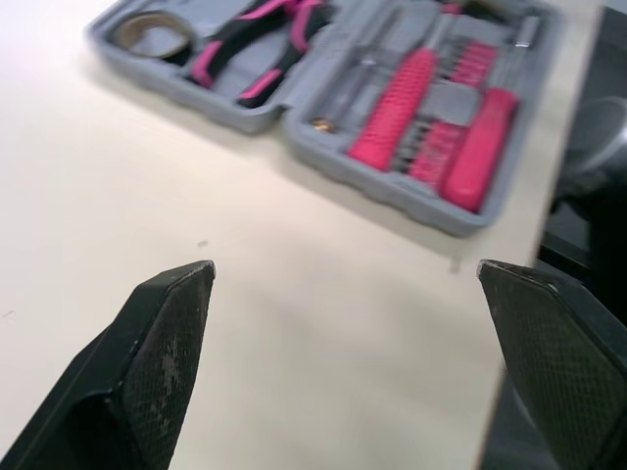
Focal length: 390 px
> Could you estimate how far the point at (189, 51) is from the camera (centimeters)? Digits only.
22.8
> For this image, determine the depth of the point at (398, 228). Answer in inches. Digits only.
8.1
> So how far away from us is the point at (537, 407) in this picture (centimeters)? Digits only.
7.5
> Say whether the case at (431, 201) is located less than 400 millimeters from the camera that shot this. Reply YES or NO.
YES
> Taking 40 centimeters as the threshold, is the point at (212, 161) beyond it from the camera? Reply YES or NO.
NO
